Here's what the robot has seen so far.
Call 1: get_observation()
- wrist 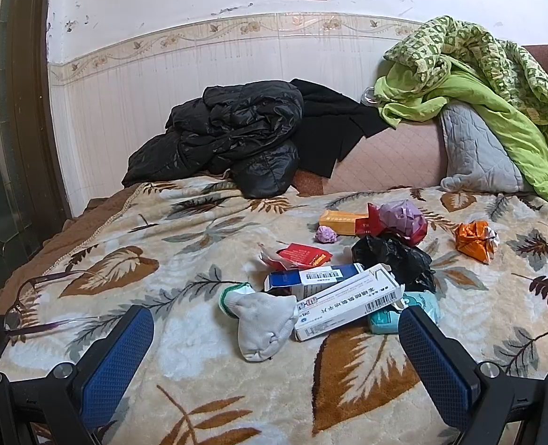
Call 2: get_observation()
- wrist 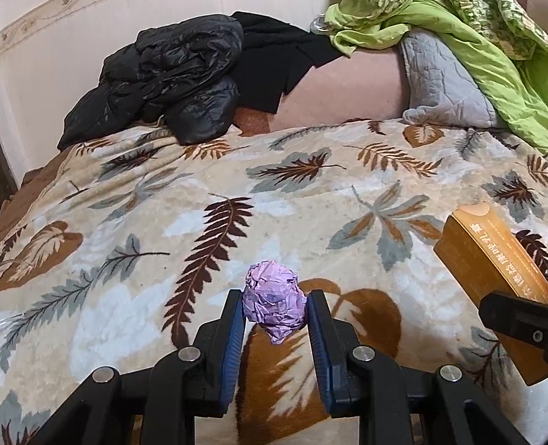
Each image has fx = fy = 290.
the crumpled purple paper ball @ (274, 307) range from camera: 10.6 centimeters
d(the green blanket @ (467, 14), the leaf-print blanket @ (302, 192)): 79.5 centimeters
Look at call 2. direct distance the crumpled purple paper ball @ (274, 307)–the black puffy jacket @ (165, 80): 62.1 centimeters
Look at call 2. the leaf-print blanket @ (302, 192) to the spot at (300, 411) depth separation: 23.0 centimeters
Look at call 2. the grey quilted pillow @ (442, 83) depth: 55.4 centimeters
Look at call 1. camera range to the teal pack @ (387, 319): 25.8 centimeters
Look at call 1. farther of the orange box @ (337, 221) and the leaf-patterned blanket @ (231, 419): the orange box
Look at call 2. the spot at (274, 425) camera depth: 14.8 centimeters
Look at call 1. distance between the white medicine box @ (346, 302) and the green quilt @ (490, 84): 93.5 centimeters
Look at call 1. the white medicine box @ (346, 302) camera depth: 26.9 centimeters
